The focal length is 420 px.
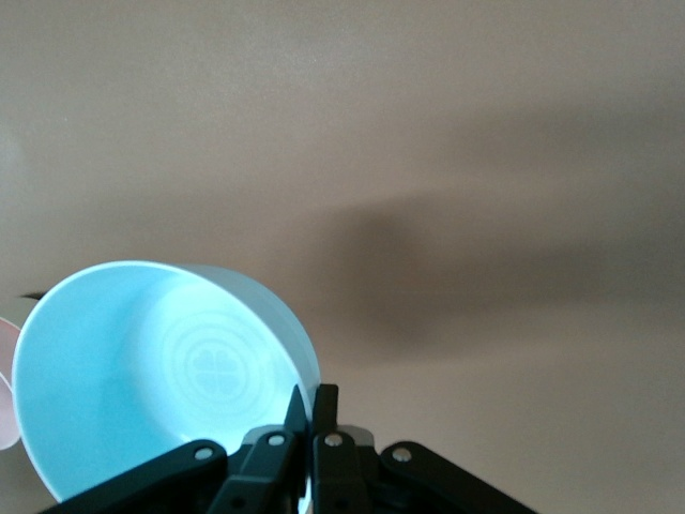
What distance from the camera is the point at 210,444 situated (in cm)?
11.5

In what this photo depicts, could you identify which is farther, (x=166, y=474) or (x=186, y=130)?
(x=186, y=130)

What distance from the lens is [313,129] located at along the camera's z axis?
0.264 metres

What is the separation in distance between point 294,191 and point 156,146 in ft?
0.341

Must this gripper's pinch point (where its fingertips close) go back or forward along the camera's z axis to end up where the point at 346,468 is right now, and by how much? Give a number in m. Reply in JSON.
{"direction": "back", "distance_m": 0.060}

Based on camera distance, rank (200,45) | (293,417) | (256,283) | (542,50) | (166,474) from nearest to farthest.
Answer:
(166,474), (293,417), (256,283), (542,50), (200,45)

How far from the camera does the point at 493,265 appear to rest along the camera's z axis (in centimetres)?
27.5

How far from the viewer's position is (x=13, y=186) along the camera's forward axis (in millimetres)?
326

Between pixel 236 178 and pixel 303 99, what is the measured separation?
72 millimetres

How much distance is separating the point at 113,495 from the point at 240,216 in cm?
22.2

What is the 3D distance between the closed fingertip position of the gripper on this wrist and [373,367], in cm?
16.7

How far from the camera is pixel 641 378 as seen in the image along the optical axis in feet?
0.936

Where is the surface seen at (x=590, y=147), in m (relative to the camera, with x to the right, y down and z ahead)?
(0.141, -0.064, 0.237)

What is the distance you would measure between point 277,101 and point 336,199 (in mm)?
73

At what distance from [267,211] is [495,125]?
6.23 inches

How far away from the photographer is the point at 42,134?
30.4 cm

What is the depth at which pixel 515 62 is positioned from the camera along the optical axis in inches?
9.01

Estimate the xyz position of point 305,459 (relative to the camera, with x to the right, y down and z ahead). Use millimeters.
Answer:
(-12, 63, 129)

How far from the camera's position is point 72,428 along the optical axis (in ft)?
0.557

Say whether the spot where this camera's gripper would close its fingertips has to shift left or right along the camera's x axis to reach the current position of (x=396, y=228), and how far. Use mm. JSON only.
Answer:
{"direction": "right", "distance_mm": 45}

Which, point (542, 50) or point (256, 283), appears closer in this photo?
point (256, 283)

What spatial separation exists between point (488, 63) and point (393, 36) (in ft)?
0.184

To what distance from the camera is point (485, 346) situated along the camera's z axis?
299mm

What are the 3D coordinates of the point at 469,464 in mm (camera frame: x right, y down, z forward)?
(104, 172, 344)

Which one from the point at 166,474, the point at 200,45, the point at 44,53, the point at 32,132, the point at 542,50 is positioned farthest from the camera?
the point at 32,132

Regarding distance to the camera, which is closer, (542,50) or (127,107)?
(542,50)

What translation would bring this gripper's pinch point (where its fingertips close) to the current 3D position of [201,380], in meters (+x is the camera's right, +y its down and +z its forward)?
(-0.054, -0.005, 0.023)
